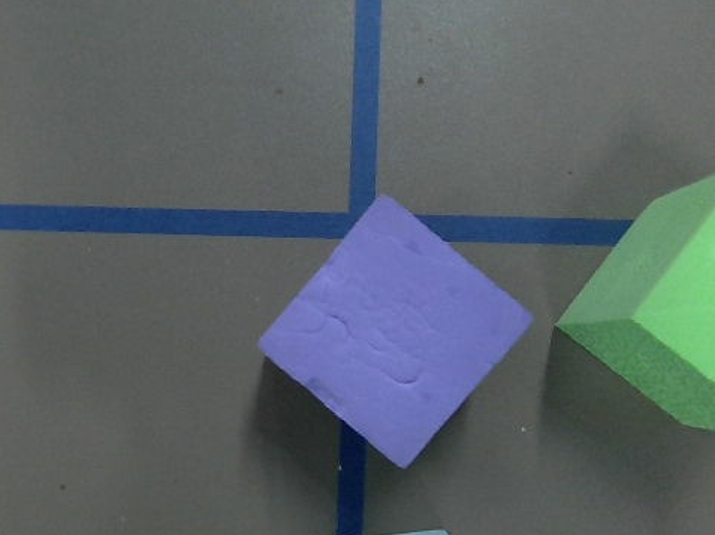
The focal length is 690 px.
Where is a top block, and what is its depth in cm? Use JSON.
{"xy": [397, 328], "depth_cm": 20.6}
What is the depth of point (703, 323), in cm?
20.1
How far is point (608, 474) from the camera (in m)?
0.26
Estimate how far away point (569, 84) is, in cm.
26.5
